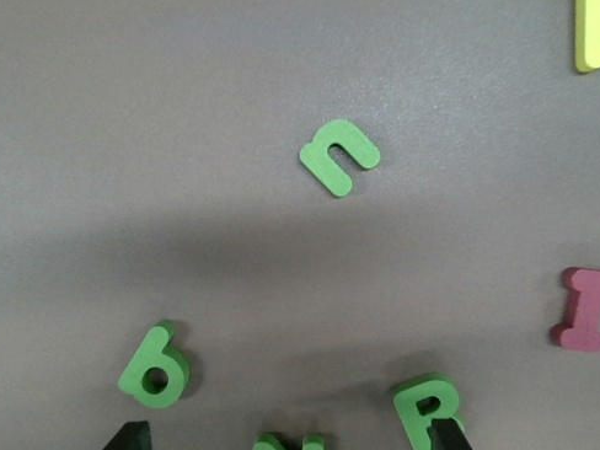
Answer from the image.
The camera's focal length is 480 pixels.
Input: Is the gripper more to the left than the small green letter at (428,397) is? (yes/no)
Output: Yes
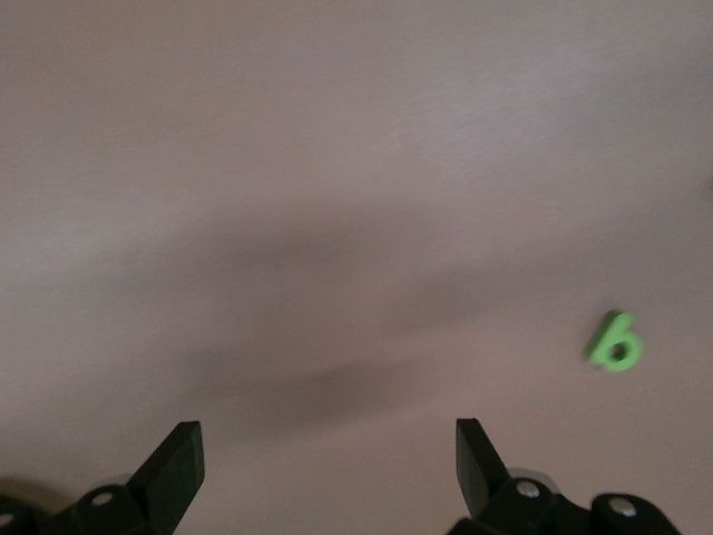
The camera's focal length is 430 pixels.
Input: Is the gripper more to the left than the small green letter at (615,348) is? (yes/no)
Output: Yes
